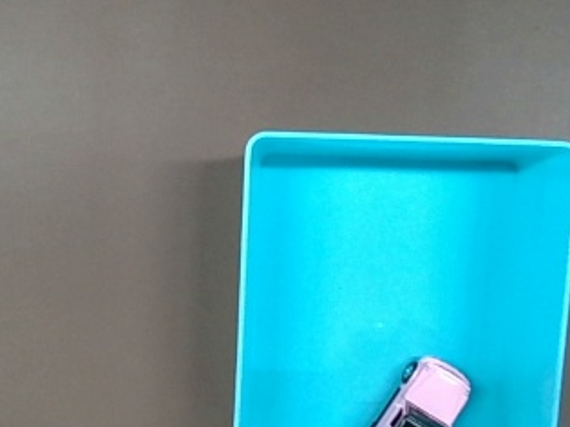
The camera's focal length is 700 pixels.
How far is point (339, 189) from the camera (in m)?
0.603
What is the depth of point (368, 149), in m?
0.547
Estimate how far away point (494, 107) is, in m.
0.586
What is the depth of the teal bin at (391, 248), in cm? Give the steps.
Real span ≈ 25.2 cm
Opposite edges: (240, 338), (563, 354)
Apparent span = sqrt((563 - 240)^2 + (354 - 338)^2) = 323 px
Depth = focal length * real span / apparent span = 700 * 25.2 / 323 = 54.6 cm
